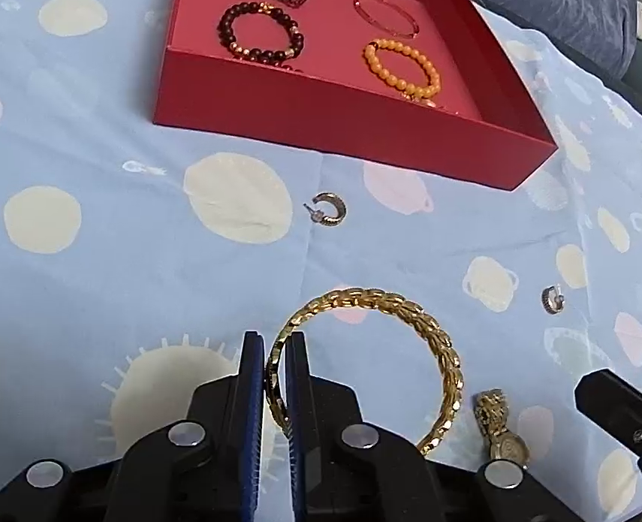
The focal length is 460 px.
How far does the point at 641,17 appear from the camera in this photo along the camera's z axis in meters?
1.19

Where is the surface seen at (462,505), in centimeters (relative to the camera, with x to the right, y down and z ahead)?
(2.4, 4.1, 6.7)

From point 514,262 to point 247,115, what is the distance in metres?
0.18

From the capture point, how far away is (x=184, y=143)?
8.42 inches

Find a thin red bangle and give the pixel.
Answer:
(386, 16)

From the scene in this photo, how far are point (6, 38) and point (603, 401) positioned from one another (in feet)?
1.15

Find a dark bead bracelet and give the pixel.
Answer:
(262, 31)

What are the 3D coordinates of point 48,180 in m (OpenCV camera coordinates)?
(-0.118, -0.034, 0.175)

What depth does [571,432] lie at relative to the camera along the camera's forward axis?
226 mm

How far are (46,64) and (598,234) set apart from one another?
41.0cm

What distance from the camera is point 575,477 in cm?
21.3

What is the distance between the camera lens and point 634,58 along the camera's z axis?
1103mm

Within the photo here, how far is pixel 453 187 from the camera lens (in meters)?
0.28

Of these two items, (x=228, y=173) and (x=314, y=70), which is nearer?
(x=228, y=173)

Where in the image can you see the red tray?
[348, 128]

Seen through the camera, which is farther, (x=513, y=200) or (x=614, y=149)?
(x=614, y=149)

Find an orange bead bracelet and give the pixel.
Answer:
(401, 67)

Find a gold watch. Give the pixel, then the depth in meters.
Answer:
[502,424], 0.207 meters

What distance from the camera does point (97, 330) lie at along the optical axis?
0.16 meters

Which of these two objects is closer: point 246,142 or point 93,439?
point 93,439

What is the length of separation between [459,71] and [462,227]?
0.17m

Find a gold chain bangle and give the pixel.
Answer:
[379, 303]

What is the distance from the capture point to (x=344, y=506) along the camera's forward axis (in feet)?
0.22
